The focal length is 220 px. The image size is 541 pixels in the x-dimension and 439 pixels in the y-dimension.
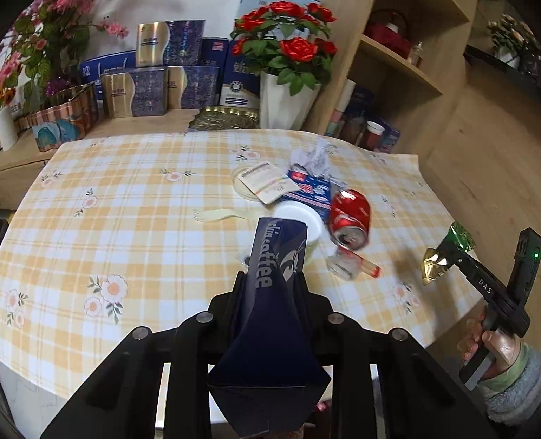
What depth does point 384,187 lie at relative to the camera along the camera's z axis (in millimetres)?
517

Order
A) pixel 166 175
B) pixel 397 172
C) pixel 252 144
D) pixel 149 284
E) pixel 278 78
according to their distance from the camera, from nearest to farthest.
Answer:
pixel 149 284
pixel 166 175
pixel 278 78
pixel 252 144
pixel 397 172

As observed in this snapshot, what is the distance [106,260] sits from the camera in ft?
0.739

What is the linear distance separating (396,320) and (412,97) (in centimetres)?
83.2

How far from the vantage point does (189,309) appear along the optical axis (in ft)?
0.728

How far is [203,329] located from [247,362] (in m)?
0.021

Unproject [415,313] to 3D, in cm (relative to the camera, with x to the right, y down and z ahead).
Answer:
(24.5, 15.8, 28.1)

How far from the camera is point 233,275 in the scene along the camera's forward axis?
0.873 ft

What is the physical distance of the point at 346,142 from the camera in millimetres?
629

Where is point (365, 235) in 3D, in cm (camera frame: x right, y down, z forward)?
(14.4, 2.5, 30.6)

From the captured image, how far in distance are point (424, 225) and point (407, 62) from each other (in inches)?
18.78

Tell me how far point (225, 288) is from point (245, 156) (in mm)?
301

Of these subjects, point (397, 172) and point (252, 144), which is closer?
point (252, 144)

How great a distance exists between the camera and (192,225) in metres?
0.302

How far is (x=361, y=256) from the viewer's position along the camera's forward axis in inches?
13.34

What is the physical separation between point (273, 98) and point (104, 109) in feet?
1.971

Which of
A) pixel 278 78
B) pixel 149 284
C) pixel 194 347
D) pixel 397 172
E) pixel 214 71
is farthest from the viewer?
pixel 397 172

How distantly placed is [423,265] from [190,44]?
2.577ft

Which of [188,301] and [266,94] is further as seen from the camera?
[266,94]

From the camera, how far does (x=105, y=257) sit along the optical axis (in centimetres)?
22.8

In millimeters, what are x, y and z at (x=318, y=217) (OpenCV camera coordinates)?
(66, -3, 295)

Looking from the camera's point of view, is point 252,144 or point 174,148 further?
point 252,144

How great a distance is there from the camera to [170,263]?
253mm
